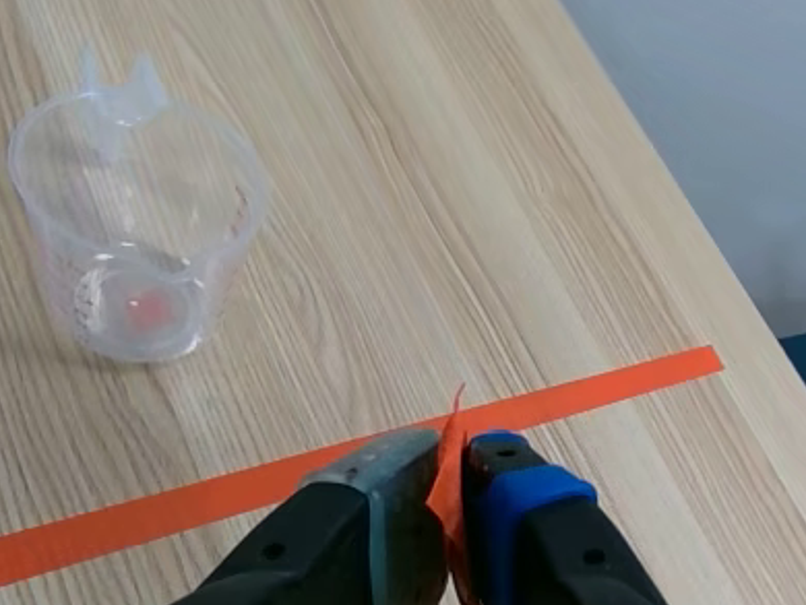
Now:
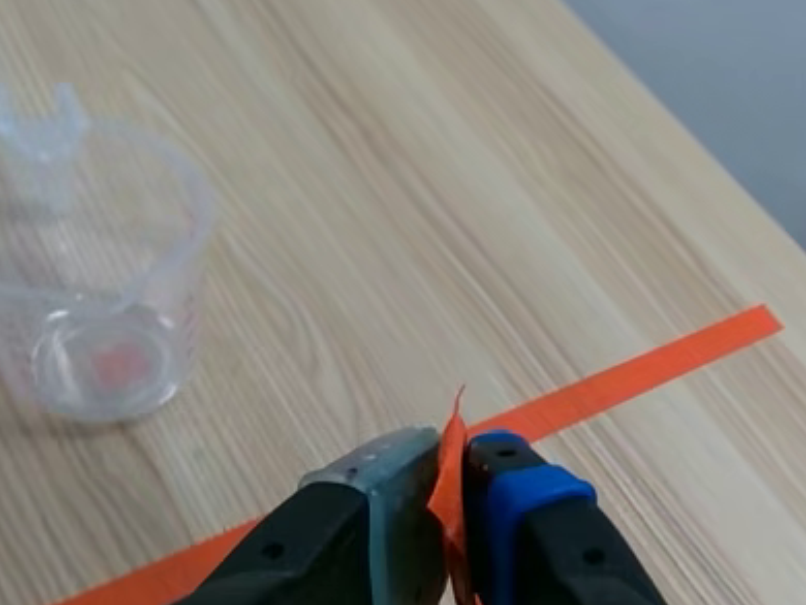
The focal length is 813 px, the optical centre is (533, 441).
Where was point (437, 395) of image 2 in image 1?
[423, 383]
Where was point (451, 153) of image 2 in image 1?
[461, 162]
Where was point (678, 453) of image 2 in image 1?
[619, 464]
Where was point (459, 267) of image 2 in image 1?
[455, 269]
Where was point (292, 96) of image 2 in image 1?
[326, 83]
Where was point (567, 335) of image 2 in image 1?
[540, 346]
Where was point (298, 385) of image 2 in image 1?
[304, 354]
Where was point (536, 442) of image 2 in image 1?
hidden
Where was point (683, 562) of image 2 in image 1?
hidden
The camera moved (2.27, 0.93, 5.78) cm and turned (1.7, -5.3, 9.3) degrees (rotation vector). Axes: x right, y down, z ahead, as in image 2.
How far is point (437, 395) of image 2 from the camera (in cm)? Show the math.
Match in image 1: (423, 383)
Lens distortion: small
Corrected for the turn = (423, 383) rotated by (-1.7, 5.3, -9.3) degrees = (493, 420)
Parallax in x = 493 - 437 = 56 px
Pixels from centre = 493 - 533 = -40 px
Depth = (focal length × move right - pixels from centre × move ahead) / parallax = (813 × 2.27 - (-40) × 5.78) / 56 = (1845.51 - (-231.2)) / 56 = 2076.71 / 56 = 37.1 cm
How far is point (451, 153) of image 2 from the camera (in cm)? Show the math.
Match in image 1: (461, 162)
Lens distortion: small
Corrected for the turn = (461, 162) rotated by (-1.7, 5.3, -9.3) degrees = (495, 199)
Parallax in y = 199 - 153 = 46 px
Pixels from centre = 199 - 441 = -242 px
Depth = (focal length × move down - pixels from centre × move ahead) / parallax = (813 × 0.93 - (-242) × 5.78) / 46 = (756.09 - (-1398.76)) / 46 = 2154.85 / 46 = 46.8 cm
